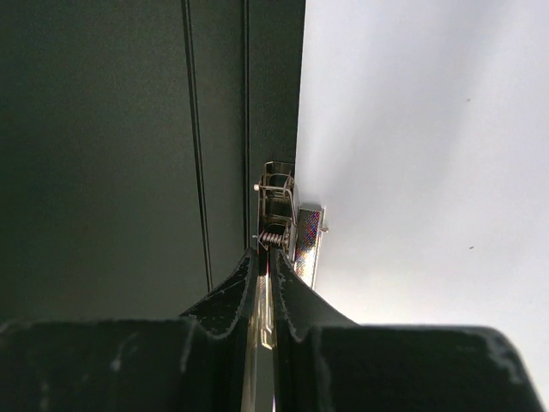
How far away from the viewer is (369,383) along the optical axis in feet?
0.098

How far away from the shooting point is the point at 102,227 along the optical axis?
223mm

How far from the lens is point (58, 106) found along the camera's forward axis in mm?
186

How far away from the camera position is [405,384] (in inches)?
1.18

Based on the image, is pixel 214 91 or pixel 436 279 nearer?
pixel 214 91

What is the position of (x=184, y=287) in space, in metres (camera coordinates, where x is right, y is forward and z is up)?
(-0.065, 0.242, -0.056)

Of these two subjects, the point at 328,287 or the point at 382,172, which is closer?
the point at 382,172

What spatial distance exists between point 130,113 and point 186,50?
4.8 centimetres

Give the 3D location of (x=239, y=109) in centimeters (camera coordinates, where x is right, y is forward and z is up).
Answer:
(-1.9, 18.1, 5.3)

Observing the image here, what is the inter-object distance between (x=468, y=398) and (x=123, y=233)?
0.749ft

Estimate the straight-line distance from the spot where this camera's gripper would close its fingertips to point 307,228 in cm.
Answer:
5.7

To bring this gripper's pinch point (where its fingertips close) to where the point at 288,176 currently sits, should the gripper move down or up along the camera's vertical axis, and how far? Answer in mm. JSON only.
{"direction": "up", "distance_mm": 38}

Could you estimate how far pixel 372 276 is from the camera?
0.729 ft

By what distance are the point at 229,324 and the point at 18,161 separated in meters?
0.203

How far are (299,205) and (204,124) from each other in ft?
0.234

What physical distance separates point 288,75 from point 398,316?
0.179 metres

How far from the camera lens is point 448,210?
0.196 m

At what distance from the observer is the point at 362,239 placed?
209 mm

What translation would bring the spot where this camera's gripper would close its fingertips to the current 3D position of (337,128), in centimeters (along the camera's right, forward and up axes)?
(3.7, 2.9, 6.3)

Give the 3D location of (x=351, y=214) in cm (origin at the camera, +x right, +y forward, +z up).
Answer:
(4.6, 20.2, -0.3)

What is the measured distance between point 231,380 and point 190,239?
0.178 m

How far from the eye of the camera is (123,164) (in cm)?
20.0

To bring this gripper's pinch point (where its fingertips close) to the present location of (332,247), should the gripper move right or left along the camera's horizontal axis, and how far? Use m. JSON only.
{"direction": "right", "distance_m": 0.041}

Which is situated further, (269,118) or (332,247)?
(332,247)

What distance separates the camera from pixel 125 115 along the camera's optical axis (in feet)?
0.613
